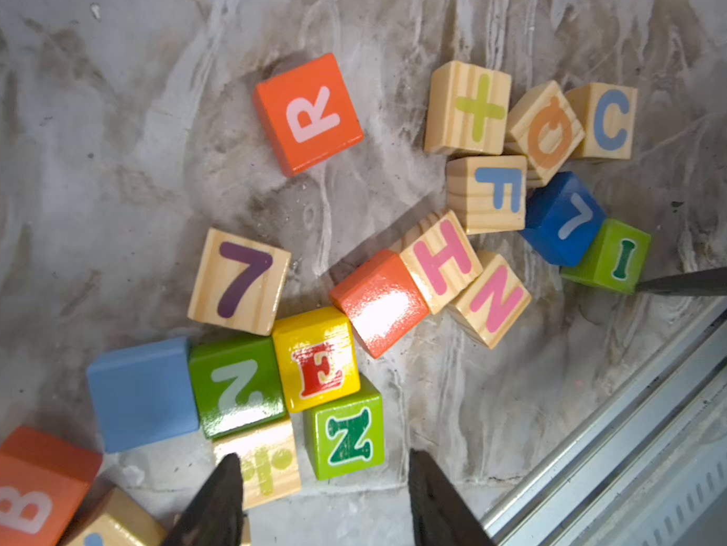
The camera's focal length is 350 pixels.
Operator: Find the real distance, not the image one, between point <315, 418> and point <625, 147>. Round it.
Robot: 7 inches
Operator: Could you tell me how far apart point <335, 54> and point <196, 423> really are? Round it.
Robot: 5 inches
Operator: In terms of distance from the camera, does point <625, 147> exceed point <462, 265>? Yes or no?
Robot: yes
